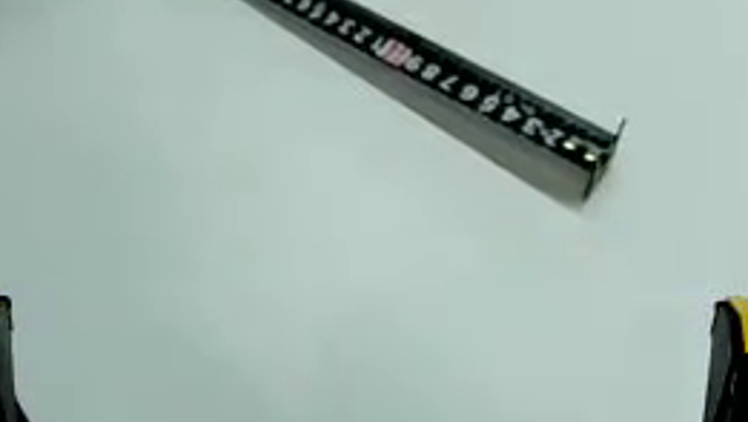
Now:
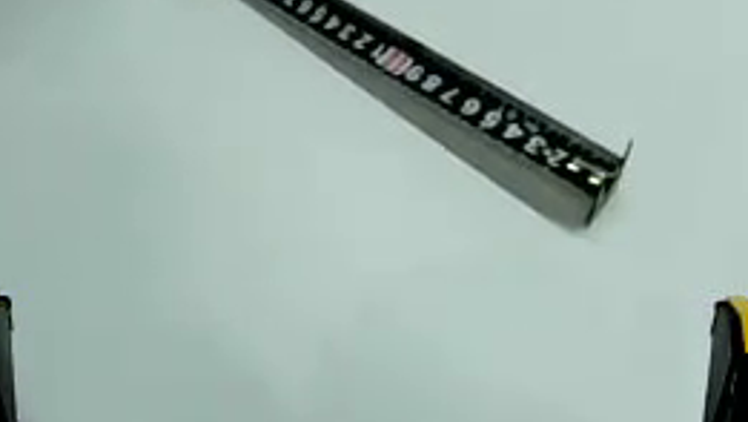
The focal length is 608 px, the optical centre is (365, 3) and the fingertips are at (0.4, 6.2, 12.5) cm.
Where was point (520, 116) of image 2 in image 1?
[516, 99]
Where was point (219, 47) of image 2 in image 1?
[216, 45]
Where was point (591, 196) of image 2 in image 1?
[588, 172]
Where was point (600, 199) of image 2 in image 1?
[596, 175]
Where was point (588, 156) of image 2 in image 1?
[584, 134]
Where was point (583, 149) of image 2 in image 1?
[578, 129]
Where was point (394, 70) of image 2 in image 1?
[394, 61]
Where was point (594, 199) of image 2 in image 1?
[591, 174]
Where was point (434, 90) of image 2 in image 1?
[433, 79]
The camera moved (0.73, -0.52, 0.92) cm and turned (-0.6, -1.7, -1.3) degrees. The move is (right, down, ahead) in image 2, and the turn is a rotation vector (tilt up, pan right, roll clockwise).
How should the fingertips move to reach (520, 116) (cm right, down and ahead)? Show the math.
Match in image 1: (516, 99)
Lens distortion: small
With the camera's turn undone = (516, 99) rotated by (0.6, 1.7, 1.3) degrees = (533, 97)
Shift in y = 97 - 116 = -19 px
Pixels from centre = 97 - 3 = 94 px
Depth = (focal length × move down - pixels from centre × move ahead) / shift = (608 × (-0.52) - 94 × 0.92) / (-19) = (-316.16 - 86.48) / (-19) = -402.64 / (-19) = 21.2 cm
Right of the camera ≈ 5.6 cm
Down from the camera ≈ 4.1 cm
Offset = (right, down, depth) - fingertips = (5.6, 4.1, 21.2) - (0.4, 6.2, 12.5) = (5.2, -2.1, 8.7) cm
Would closing now pinch that exact spot? no
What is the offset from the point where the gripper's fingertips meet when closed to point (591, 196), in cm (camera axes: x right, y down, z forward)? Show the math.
Match in image 1: (588, 172)
Lens distortion: too large to triangulate
Depth by eye ≈ 18.6 cm
Right of the camera ≈ 7.6 cm
Down from the camera ≈ 6.4 cm
Offset = (right, down, depth) - fingertips = (7.6, 6.4, 18.6) - (0.4, 6.2, 12.5) = (7.2, 0.2, 6.1) cm
Would closing now pinch that exact spot? no
